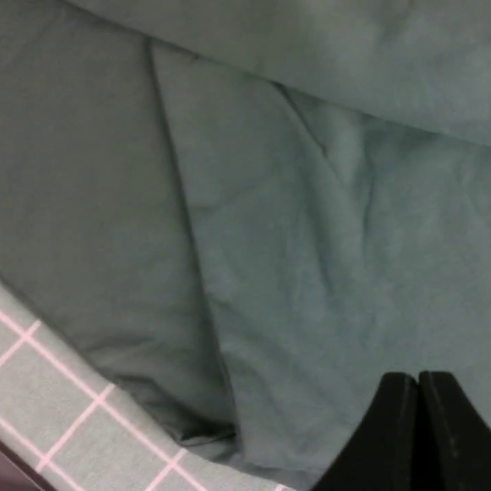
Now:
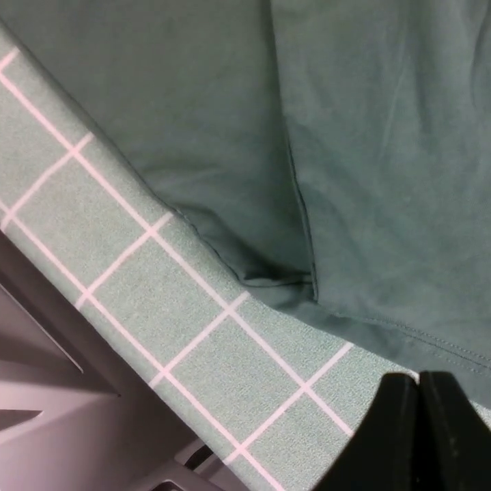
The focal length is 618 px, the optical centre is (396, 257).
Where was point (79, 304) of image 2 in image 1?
[39, 469]
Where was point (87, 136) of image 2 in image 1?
[36, 323]
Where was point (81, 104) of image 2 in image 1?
[30, 297]
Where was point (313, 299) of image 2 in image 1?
[242, 453]
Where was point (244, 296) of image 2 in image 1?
[184, 452]
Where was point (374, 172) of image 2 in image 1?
[288, 333]
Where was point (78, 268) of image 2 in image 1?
[37, 437]
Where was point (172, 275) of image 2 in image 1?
[118, 437]
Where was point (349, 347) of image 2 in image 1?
[282, 487]
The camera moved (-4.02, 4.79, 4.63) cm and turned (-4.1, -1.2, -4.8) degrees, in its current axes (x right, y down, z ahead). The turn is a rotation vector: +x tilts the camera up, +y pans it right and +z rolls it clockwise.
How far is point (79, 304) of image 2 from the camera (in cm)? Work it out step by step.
Same point in image 1: (39, 469)
Lens distortion: small
Corrected for the turn = (39, 469) rotated by (4.1, 1.2, 4.8) degrees = (49, 390)
Shift in y = 390 - 304 = 86 px
Pixels from centre = 390 - 257 = 133 px
Depth = (focal length * move down - pixels from centre * move ahead) / shift = (618 * 4.79 - 133 * 4.63) / 86 = (2960.22 - 615.79) / 86 = 2344.43 / 86 = 27.3 cm
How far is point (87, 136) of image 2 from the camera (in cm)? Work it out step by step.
Same point in image 1: (36, 323)
Lens distortion: small
Corrected for the turn = (36, 323) rotated by (4.1, 1.2, 4.8) degrees = (52, 249)
Shift in y = 249 - 136 = 113 px
Pixels from centre = 249 - 257 = -8 px
Depth = (focal length * move down - pixels from centre * move ahead) / shift = (618 * 4.79 - (-8) * 4.63) / 113 = (2960.22 - (-37.04)) / 113 = 2997.26 / 113 = 26.5 cm
